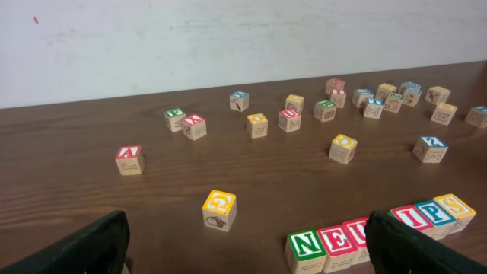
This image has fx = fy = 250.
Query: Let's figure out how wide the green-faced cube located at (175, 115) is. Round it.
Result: 3 centimetres
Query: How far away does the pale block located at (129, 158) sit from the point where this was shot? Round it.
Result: 34 centimetres
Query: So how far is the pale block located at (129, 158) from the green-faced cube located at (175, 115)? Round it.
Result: 13 centimetres
